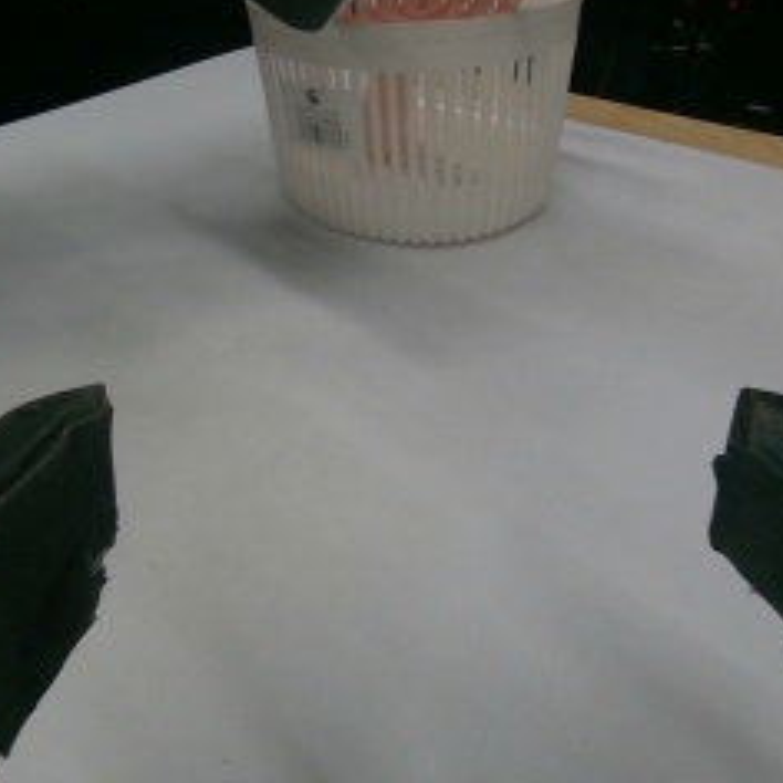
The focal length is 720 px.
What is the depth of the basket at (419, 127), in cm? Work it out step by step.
Real span ~ 13.6 cm
Edges: (270, 116), (562, 116)
Apparent span = 562 - 270 = 292 px
Depth = focal length * real span / apparent span = 720 * 13.6 / 292 = 33.5 cm
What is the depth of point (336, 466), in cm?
23.8
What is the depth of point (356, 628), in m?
0.191
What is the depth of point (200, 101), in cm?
54.7
